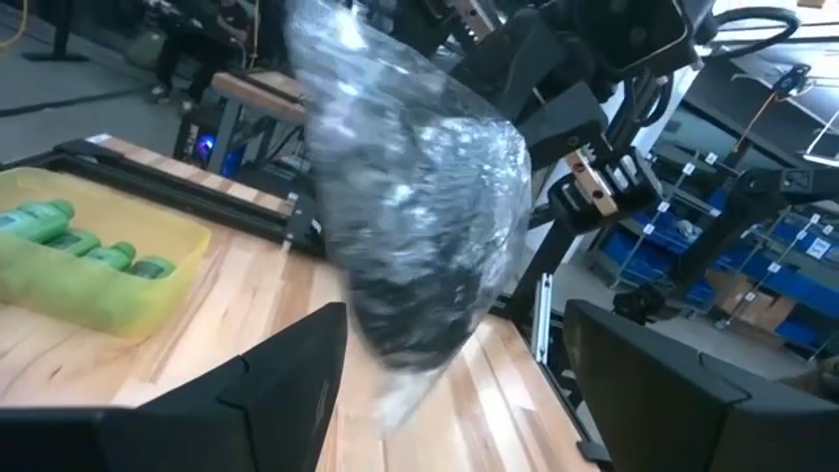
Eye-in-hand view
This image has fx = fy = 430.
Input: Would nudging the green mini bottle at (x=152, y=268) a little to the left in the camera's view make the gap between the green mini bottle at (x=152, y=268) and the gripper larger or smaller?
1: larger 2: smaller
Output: 1
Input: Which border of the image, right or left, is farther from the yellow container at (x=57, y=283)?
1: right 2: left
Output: 1
